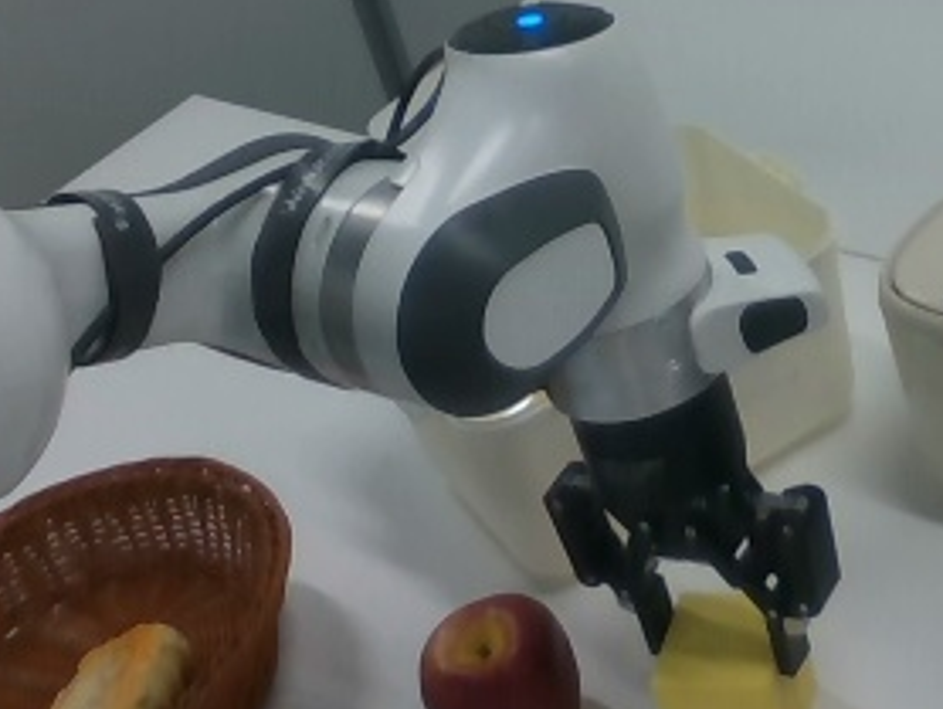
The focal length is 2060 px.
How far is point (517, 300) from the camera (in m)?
0.791
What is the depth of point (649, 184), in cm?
85.4
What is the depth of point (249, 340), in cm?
84.6
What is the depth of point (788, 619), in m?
0.971
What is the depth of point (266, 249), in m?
0.823
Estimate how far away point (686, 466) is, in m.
0.917
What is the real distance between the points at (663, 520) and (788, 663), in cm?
9.4
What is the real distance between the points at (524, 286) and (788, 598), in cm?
25.4
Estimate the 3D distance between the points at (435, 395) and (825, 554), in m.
0.246
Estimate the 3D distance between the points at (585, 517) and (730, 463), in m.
0.096
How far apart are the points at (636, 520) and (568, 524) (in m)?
0.049
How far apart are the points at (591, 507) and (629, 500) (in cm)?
7.1
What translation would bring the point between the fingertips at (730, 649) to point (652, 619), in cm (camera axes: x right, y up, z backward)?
-3.9, 1.5, -0.2
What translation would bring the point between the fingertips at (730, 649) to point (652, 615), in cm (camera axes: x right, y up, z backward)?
-3.9, 1.6, -0.2
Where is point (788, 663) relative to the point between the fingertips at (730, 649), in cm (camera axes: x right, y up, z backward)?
2.7, 0.1, 3.2
